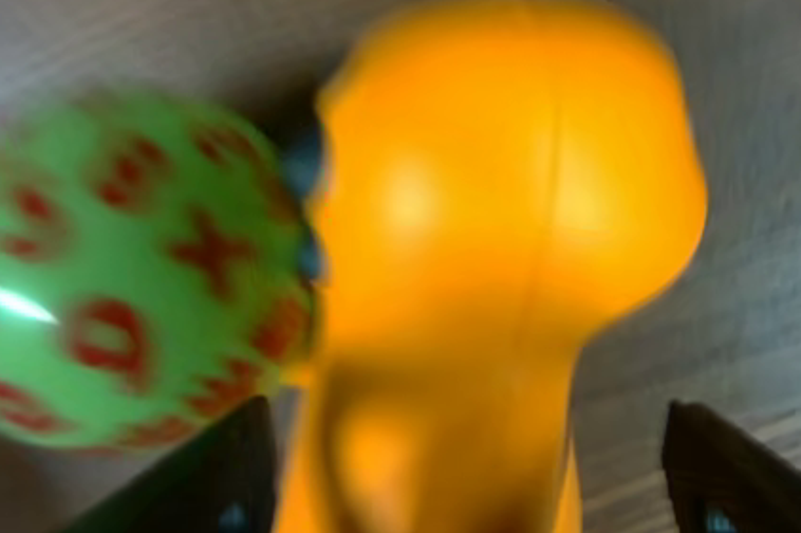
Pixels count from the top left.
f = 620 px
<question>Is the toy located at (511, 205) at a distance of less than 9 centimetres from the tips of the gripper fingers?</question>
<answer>yep</answer>
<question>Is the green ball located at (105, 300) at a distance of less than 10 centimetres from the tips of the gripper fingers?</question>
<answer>yep</answer>
